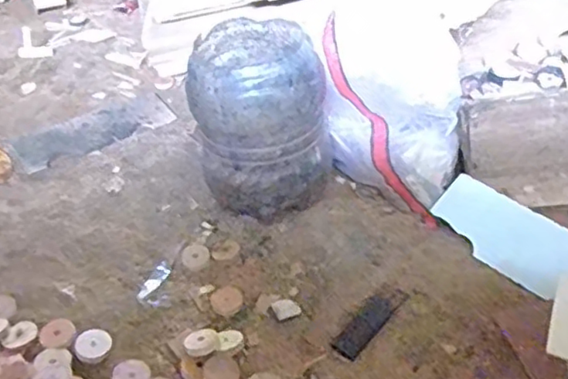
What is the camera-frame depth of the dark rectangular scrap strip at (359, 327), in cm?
93.2
